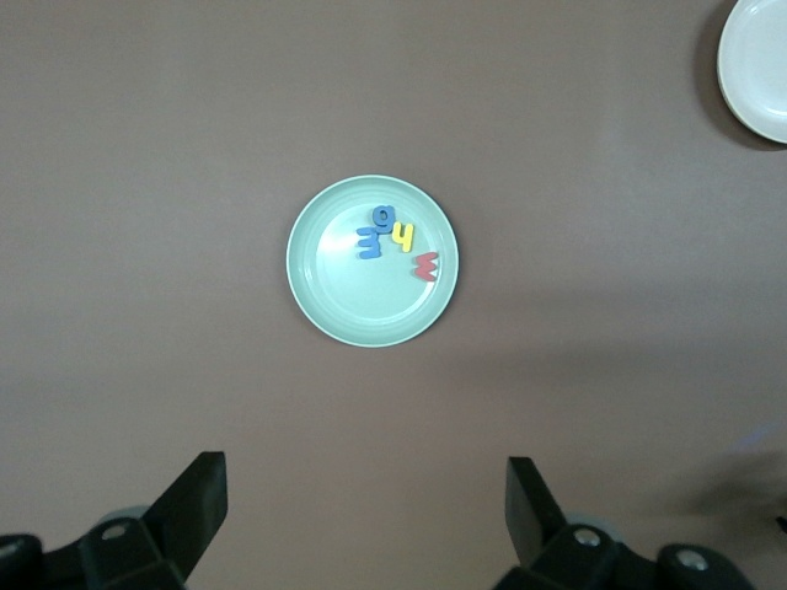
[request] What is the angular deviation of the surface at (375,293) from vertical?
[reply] 87°.
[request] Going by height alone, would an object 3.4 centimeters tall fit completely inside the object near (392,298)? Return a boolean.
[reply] False
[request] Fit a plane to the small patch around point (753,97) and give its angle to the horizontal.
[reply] 10°.
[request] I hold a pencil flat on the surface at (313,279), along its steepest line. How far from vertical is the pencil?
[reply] 65°.
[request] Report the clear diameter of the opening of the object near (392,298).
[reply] 18.9 centimeters.
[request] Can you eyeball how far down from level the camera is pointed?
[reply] 85°.
